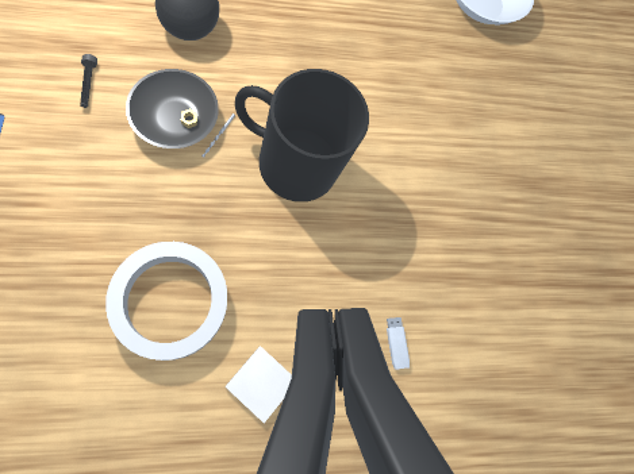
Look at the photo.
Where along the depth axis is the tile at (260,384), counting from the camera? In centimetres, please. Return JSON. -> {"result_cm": 42.9}
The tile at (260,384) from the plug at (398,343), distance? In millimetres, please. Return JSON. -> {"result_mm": 137}
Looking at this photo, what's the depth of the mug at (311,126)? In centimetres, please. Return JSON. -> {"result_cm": 49.8}
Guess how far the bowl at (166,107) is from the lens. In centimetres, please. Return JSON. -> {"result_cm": 48.2}
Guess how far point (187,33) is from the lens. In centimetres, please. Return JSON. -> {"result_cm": 47.5}
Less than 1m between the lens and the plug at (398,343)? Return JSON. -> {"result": true}
